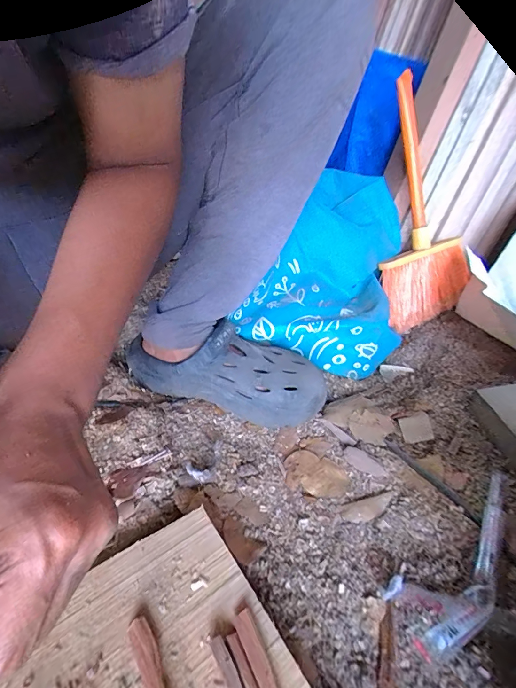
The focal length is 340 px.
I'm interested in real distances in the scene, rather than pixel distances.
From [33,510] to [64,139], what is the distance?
281 mm

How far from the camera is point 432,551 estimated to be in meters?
0.32

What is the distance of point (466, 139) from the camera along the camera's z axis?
591mm

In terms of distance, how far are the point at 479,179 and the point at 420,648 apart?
0.71m

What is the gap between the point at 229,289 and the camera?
41.3 cm

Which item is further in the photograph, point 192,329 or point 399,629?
point 192,329

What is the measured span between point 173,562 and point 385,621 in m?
0.17

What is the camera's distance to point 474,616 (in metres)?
0.26

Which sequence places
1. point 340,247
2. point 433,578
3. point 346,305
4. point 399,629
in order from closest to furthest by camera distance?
point 399,629
point 433,578
point 346,305
point 340,247

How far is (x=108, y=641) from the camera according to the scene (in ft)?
0.76

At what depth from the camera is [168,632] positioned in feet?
0.78

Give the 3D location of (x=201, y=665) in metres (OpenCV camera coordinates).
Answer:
(-0.037, 0.209, 0.224)

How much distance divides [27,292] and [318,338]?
0.36 metres

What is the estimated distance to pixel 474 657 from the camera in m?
0.26

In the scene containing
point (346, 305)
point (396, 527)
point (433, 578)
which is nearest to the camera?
point (433, 578)

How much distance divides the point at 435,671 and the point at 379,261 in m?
0.53

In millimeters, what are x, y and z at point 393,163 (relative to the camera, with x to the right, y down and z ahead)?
(263, -351, 669)

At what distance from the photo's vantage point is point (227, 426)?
437 mm

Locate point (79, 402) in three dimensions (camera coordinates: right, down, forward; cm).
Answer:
(-11.4, 3.7, 21.9)

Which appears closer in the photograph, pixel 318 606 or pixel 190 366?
pixel 318 606

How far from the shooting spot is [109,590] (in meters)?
0.26

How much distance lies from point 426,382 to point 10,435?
497 mm
